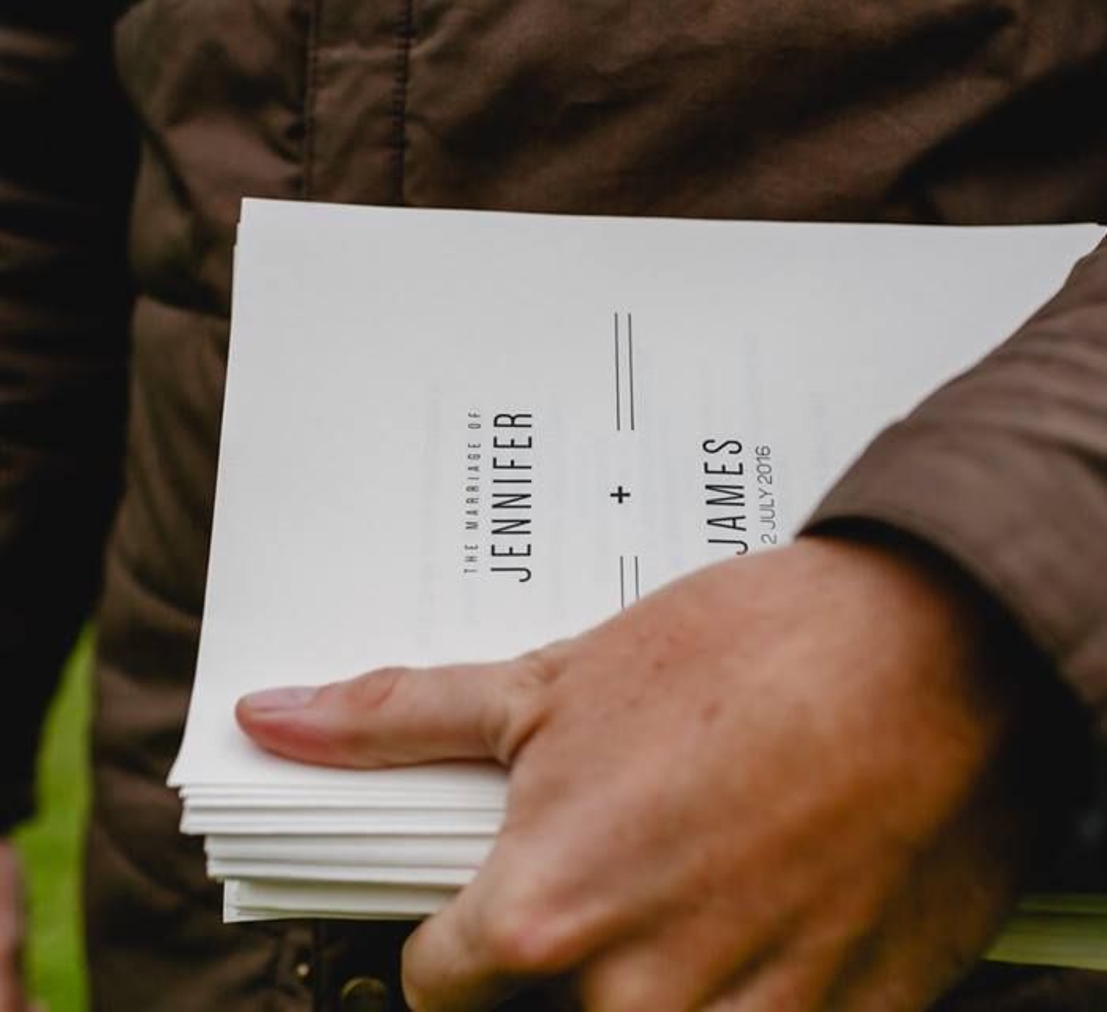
The white paper booklet located at [525, 467] is at a depth of 0.429 meters.
